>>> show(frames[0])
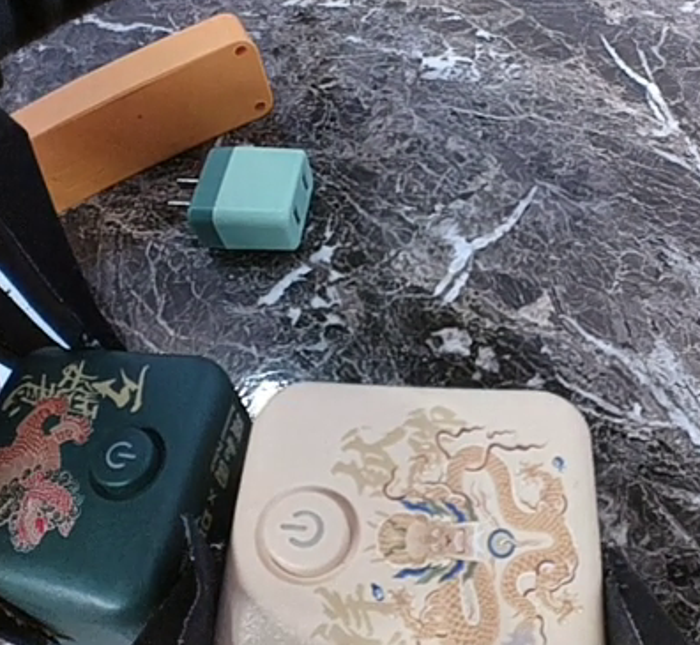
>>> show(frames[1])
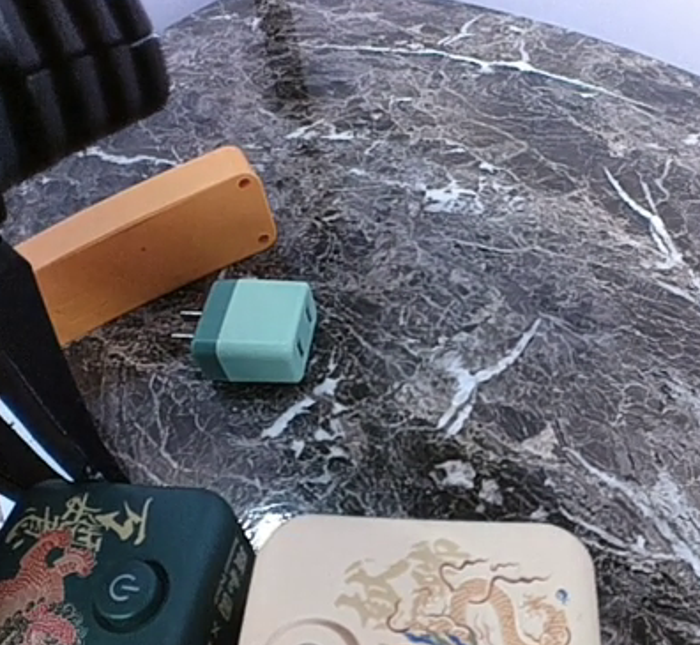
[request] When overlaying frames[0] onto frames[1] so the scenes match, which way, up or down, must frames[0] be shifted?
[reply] down
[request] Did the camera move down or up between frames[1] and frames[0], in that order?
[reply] down
